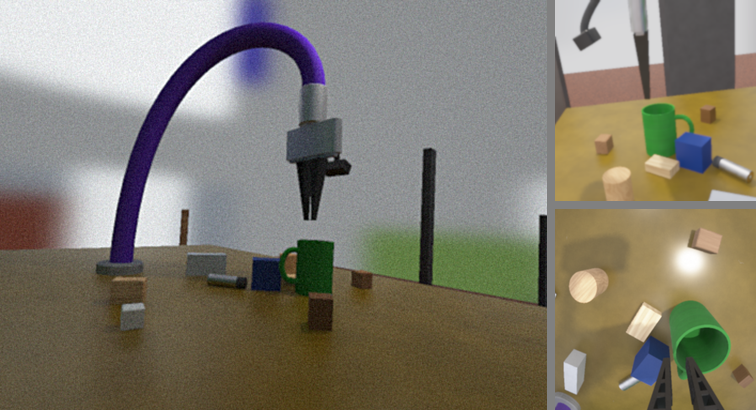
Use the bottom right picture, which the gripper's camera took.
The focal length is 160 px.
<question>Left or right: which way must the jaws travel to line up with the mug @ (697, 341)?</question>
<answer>The mug @ (697, 341) is positioned to the gripper's right.</answer>
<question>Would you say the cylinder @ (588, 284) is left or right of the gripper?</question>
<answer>To grasp the cylinder @ (588, 284), the jaws have to slide left.</answer>
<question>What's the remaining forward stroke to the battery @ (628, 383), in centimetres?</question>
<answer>Depth-wise, along the approach, the battery @ (628, 383) lies in front of the fingers by 10.6 cm.</answer>
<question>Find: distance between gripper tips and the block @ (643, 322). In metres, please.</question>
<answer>The distance from the fingertips to the block @ (643, 322) is 0.119 m.</answer>
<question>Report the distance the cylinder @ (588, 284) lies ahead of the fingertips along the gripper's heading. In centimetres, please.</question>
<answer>Projected onto the approach axis, the distance from the fingertips to the cylinder @ (588, 284) comes to 8.1 cm.</answer>
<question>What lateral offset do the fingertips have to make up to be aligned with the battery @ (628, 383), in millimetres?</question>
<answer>The horizontal offset in the image from the tool tip to the battery @ (628, 383) is 79 mm left.</answer>
